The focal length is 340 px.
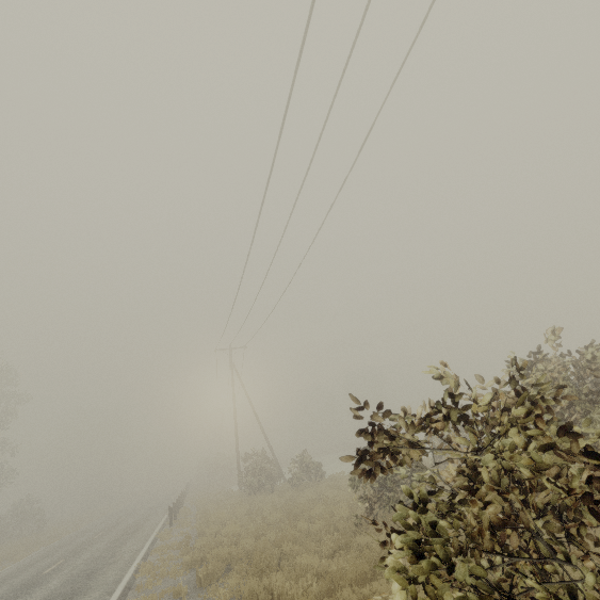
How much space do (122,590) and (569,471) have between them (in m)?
11.9

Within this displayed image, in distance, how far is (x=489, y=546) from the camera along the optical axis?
2.69m

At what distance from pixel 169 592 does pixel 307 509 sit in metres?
5.39

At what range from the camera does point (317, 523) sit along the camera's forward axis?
35.9 feet

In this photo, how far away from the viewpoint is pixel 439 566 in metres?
2.53

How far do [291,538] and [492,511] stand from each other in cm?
905

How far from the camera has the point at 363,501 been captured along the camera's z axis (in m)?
9.91

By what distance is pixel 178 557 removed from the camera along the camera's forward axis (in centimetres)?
1236

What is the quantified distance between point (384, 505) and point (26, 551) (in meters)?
27.4

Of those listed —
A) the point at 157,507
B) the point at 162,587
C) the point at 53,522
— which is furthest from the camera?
the point at 53,522

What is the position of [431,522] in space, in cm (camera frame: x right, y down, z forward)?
(104, 177, 272)

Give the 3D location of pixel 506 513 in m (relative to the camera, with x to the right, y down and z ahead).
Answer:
(1.61, 1.66, 2.65)

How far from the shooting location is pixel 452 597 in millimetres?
2389

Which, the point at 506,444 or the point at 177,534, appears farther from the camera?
the point at 177,534

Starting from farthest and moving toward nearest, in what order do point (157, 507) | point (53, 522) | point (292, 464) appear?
1. point (53, 522)
2. point (157, 507)
3. point (292, 464)

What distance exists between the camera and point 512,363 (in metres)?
3.41

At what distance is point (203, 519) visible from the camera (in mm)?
16630

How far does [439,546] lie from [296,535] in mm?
9260

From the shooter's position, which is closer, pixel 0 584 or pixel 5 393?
pixel 0 584

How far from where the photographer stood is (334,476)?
19957 mm
